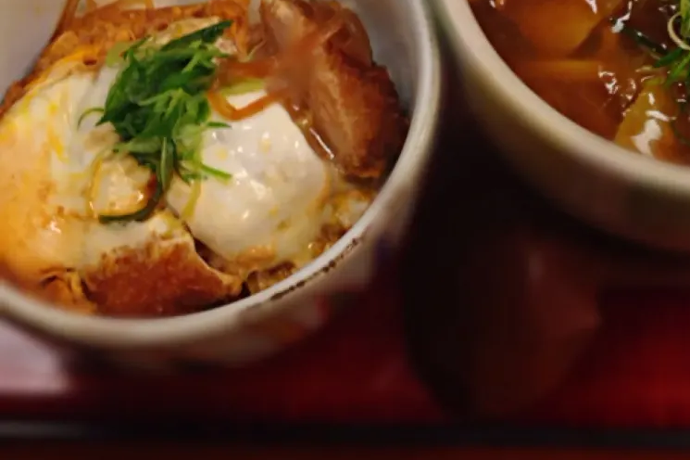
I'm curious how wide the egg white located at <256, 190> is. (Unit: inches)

About 1.7 inches across.

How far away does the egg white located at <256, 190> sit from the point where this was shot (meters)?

0.370 meters, roughly.

